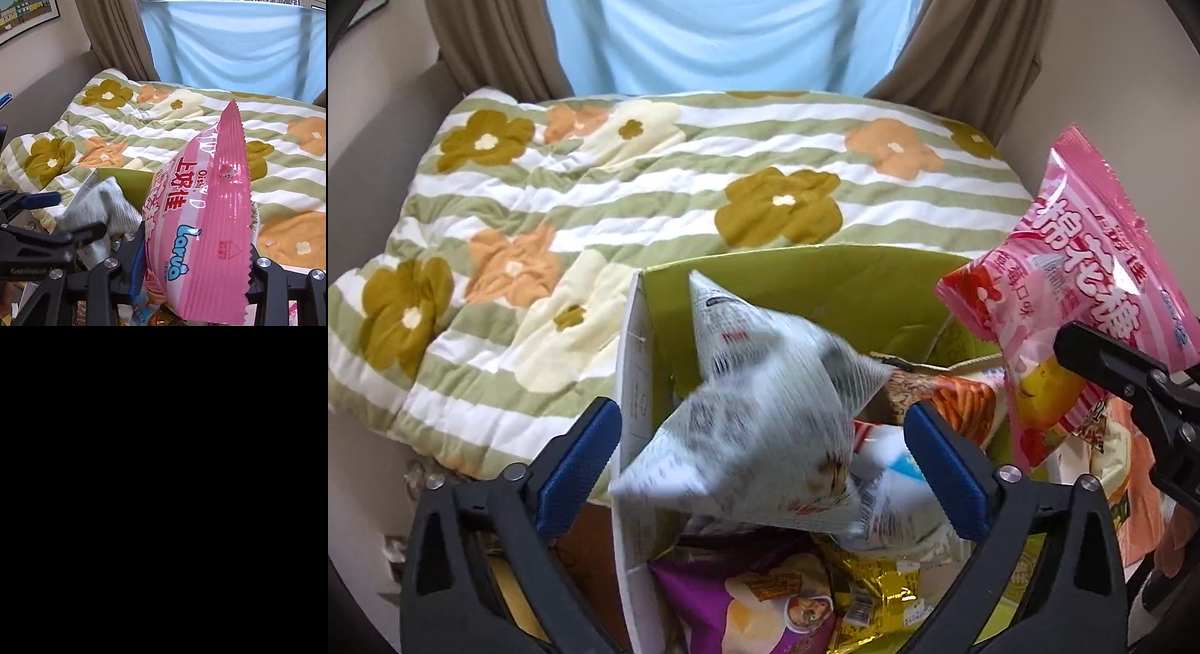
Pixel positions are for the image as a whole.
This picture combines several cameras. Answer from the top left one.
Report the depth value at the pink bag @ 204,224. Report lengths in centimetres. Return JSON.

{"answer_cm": 7.9}

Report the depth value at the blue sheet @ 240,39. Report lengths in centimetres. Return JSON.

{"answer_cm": 90.8}

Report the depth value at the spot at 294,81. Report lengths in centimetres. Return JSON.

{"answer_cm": 90.8}

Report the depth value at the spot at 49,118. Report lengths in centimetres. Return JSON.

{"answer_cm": 97.0}

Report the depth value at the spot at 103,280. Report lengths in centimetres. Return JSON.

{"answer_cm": 6.8}

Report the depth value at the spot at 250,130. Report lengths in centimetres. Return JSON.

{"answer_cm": 71.2}

